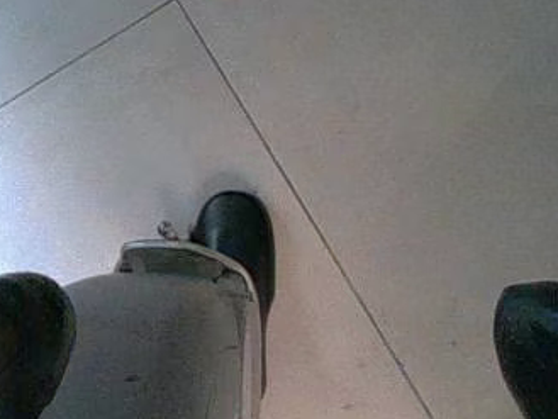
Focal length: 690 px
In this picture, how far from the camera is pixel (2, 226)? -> 58.3 cm.
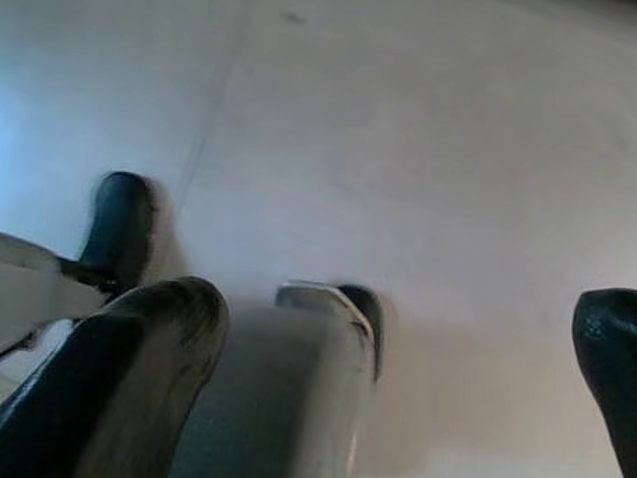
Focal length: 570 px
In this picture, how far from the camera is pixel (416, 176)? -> 58.0 cm.
